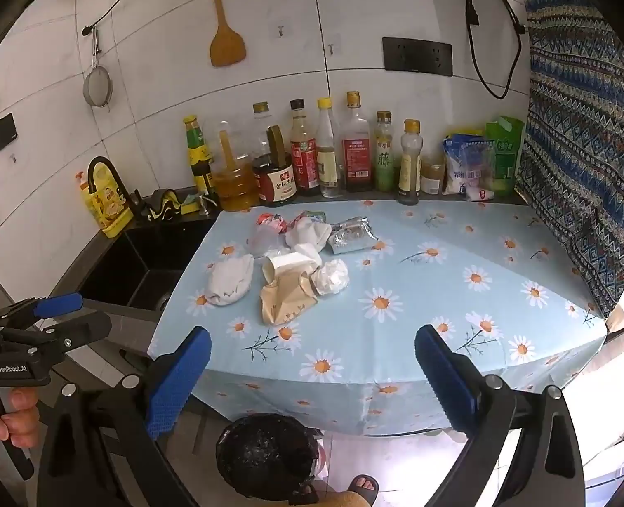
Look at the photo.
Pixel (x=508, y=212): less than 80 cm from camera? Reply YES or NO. YES
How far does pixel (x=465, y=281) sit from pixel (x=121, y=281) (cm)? I get 93.8 cm.
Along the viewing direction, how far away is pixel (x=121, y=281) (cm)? About 66.1 cm.
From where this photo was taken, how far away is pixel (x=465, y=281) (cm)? Maybe 37.2 cm.
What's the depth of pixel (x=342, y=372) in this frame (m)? 0.296 m or so.
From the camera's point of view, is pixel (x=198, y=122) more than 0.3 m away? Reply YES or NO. YES
